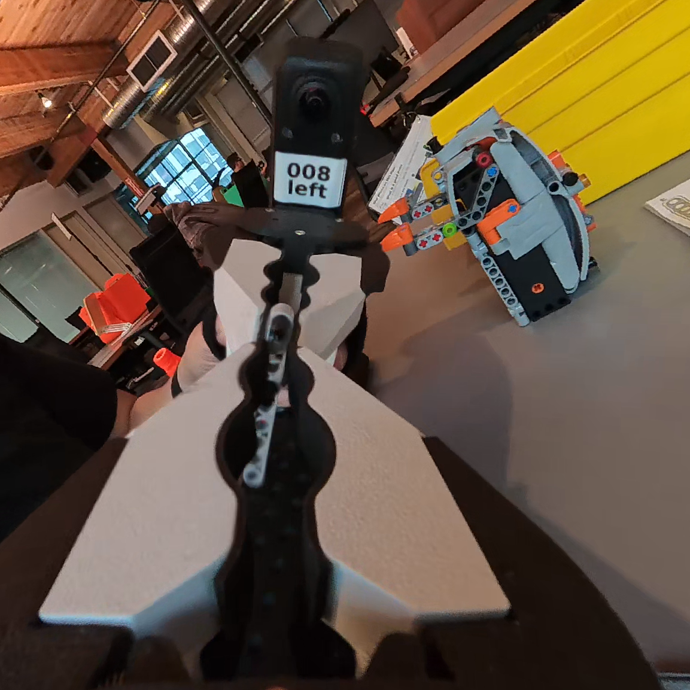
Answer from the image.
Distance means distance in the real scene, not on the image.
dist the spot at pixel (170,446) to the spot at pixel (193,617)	0.033 m
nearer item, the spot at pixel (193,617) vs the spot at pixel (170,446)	the spot at pixel (193,617)
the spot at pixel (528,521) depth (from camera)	0.080 m
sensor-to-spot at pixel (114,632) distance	0.056 m
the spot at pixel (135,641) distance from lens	0.056 m
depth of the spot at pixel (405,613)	0.063 m
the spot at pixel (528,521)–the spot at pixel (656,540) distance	0.134 m
